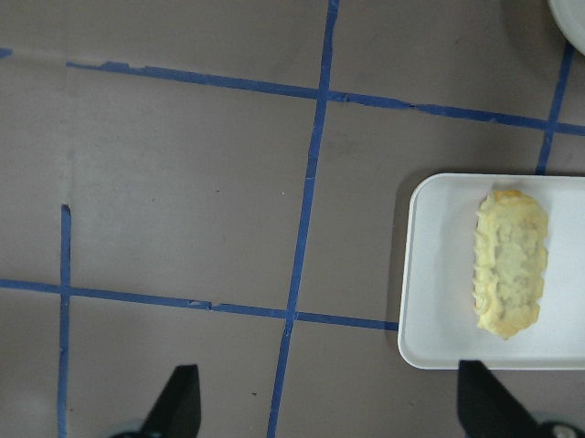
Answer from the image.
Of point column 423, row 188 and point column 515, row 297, point column 423, row 188 is lower.
